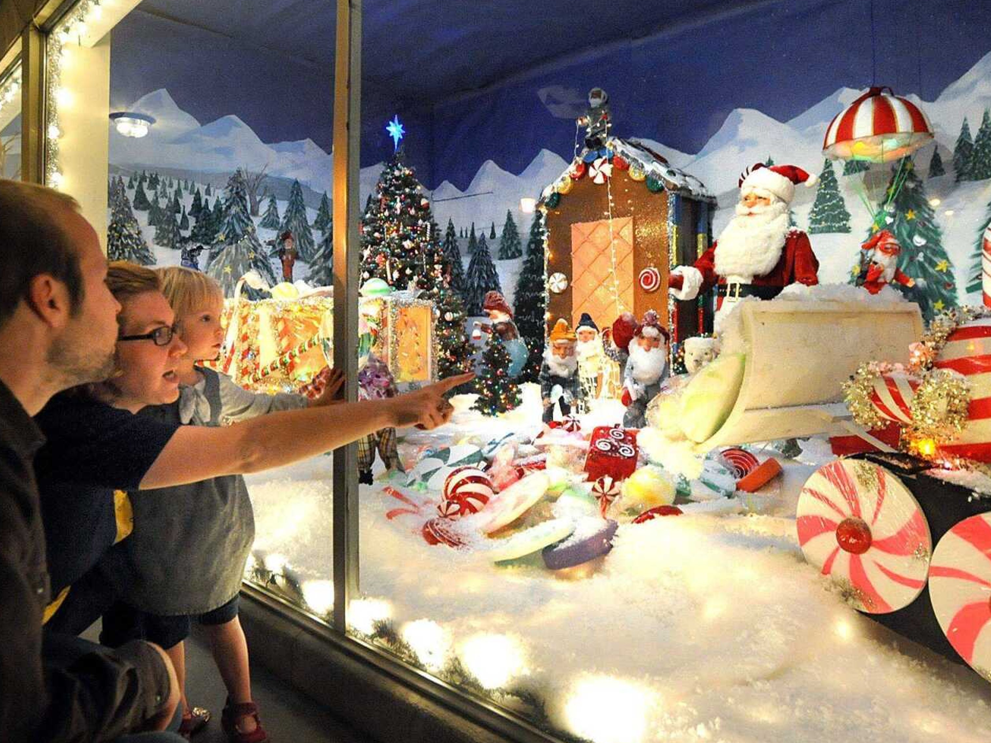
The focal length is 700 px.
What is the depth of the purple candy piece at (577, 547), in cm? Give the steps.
Opposite edges: (542, 560), (618, 528)
Real size ≈ 27.1 cm
Size in the image = √((618 − 542)² + (560 − 528)²) = 82 px
Distance from the camera = focal length × real size ÷ size in the image = 700 × 27.1 ÷ 82 = 231.3 cm
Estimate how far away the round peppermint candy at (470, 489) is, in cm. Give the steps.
Opposite edges: (441, 492), (495, 492)
Real size ≈ 22.1 cm
Size in the image = 495 − 441 = 54 px
Distance from the camera = focal length × real size ÷ size in the image = 700 × 22.1 ÷ 54 = 286.5 cm
